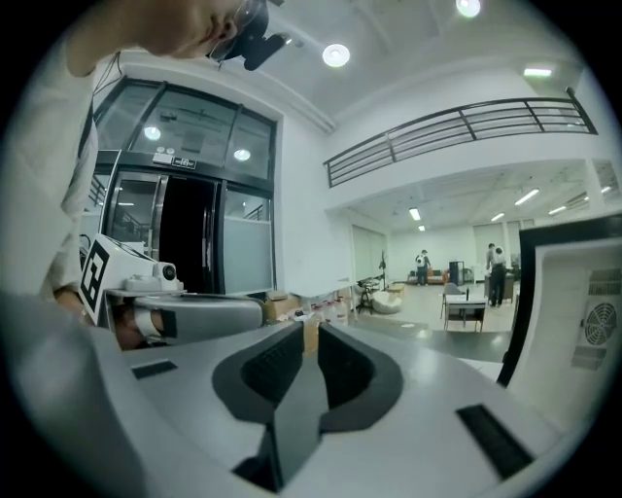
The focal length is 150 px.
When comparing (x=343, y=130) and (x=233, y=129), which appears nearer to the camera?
(x=233, y=129)

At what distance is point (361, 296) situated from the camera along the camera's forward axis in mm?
3997

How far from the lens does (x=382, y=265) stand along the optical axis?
5.137 metres

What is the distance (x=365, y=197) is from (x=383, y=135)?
1.437 metres

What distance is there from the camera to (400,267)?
6.543m

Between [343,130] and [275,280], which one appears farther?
[343,130]

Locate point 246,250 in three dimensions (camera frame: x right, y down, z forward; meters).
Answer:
(-1.151, -0.006, 2.334)

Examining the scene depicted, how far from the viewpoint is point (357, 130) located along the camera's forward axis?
9.381ft

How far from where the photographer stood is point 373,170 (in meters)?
2.483

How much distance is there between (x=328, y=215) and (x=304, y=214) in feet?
2.475

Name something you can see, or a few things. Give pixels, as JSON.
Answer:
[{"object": "white panel", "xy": [572, 311]}]

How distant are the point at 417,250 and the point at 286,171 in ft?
21.697

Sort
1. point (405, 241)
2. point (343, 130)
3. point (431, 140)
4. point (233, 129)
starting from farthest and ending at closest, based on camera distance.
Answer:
1. point (405, 241)
2. point (343, 130)
3. point (233, 129)
4. point (431, 140)

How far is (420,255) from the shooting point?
5912 mm

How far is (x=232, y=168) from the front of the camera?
2.156m

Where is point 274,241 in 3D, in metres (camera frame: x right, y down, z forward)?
(-0.731, -0.167, 2.617)

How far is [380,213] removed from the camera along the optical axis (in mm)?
4396

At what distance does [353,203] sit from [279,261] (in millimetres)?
1916
